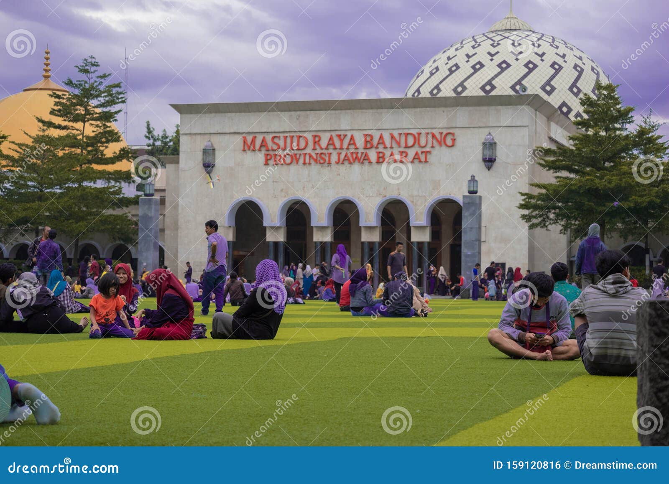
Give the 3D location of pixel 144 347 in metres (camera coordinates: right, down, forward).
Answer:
(-2.23, 1.24, 10.41)

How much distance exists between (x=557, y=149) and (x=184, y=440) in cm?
3279

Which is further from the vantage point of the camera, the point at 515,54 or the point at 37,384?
the point at 515,54

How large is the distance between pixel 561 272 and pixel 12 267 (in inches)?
269

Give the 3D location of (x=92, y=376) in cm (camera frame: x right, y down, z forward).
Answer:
(-204, 113, 746)

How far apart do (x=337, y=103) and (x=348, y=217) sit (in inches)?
251

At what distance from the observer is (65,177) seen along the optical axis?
41250 millimetres

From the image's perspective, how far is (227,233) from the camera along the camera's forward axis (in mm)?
41500

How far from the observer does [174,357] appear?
9.10m

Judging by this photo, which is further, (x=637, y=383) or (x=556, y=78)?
(x=556, y=78)

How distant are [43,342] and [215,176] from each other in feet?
102

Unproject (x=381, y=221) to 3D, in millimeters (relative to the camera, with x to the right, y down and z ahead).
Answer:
(2256, -963, 42531)

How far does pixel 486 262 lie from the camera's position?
3791 centimetres

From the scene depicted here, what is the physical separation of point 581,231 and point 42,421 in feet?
107

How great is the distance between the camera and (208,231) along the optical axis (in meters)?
14.8

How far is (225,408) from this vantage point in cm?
573

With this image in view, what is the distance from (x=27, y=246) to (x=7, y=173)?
501cm

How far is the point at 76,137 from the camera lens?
144 ft

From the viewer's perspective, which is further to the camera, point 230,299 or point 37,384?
point 230,299

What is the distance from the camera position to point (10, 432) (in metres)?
4.75

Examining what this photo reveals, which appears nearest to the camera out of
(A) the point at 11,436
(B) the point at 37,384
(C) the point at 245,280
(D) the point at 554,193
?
(A) the point at 11,436

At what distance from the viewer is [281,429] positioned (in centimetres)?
498

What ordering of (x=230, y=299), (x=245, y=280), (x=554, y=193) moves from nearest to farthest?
(x=230, y=299), (x=245, y=280), (x=554, y=193)
